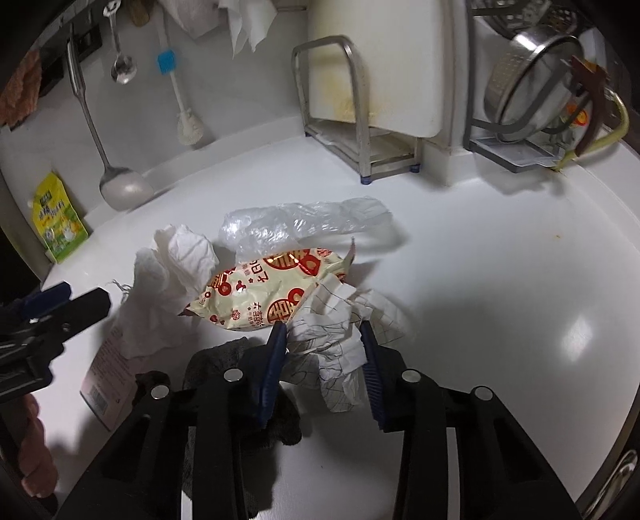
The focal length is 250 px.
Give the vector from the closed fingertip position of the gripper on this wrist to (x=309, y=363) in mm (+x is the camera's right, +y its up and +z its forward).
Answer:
(-6, -5, -21)

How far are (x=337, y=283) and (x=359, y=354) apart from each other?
0.135 ft

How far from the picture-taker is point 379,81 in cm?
16.0

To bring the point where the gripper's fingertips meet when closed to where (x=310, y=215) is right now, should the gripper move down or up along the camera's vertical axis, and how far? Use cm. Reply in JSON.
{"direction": "up", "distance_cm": 7.5}

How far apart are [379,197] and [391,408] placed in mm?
216

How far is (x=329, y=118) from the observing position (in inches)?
11.14

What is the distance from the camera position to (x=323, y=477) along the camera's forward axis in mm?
95

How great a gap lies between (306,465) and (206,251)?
161 mm

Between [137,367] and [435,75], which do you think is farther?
[137,367]

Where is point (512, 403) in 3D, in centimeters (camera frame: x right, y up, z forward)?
(11.6, -7.9, 9.9)

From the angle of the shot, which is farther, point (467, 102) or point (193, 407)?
point (467, 102)

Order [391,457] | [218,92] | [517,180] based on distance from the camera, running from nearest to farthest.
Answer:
[391,457] < [517,180] < [218,92]

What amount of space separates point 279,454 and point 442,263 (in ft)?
0.56

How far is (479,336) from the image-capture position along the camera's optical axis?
132mm

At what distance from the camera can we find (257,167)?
331 millimetres

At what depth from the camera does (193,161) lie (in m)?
0.36

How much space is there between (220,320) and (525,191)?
0.37 meters

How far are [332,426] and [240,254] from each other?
0.396ft

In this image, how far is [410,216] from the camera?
214mm

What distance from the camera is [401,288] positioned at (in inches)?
6.53

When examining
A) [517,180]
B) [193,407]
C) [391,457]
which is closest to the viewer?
[193,407]

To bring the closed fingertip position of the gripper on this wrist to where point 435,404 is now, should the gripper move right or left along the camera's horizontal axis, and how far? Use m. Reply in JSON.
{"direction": "right", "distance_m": 0.033}

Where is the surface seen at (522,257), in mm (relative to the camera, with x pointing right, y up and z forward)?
(179, 13, 165)

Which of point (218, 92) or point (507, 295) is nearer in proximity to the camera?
point (507, 295)

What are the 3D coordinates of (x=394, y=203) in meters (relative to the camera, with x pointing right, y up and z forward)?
(0.072, 0.068, 0.229)

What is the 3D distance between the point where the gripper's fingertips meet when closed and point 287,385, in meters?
0.04

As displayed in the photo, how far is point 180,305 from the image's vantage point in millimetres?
166
